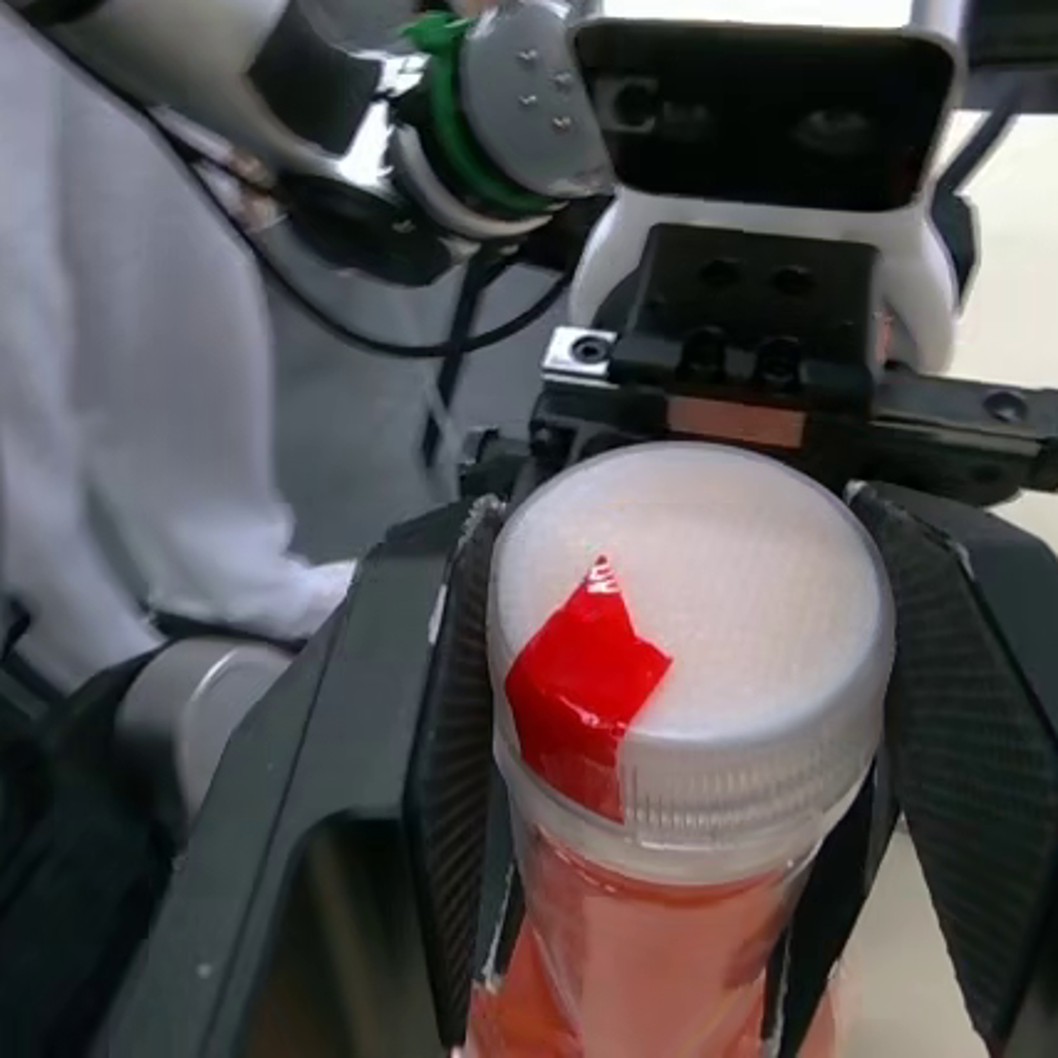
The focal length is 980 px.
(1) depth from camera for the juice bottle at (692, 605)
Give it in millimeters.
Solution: 83 mm
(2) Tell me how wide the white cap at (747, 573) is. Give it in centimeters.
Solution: 3.3 cm
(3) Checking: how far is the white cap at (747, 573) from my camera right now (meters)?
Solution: 0.086 m
